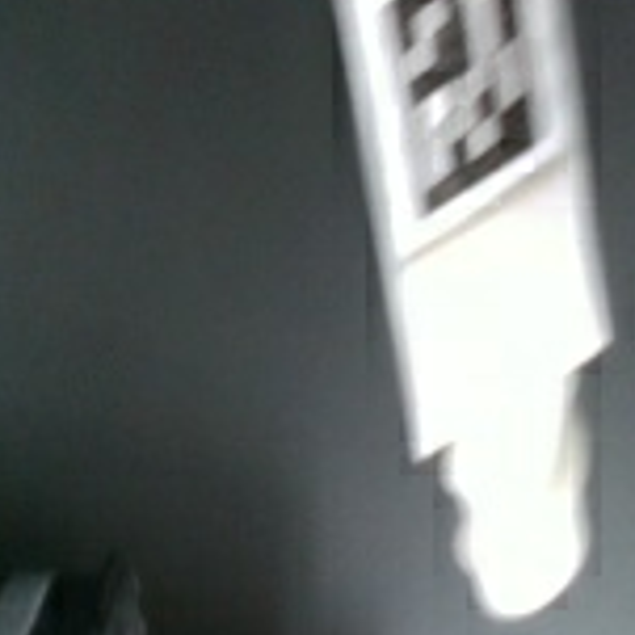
Query: What's the z-distance of the point at x=540, y=574 from the camera?
Result: That's 5.0 inches.
Query: What's the depth of the point at x=565, y=611 in this frame?
Result: 5.9 inches, roughly.
Query: How far away from the viewer does the point at x=611, y=380 sit?
Result: Somewhere near 5.5 inches.
Query: Tell me how far into the scene the point at x=115, y=515 sits, measured from the camera.
Result: It's roughly 6.0 inches from the lens.
Query: Any idea how far the point at x=397, y=338 is from the point at x=611, y=380?
Result: It's about 1.9 inches.
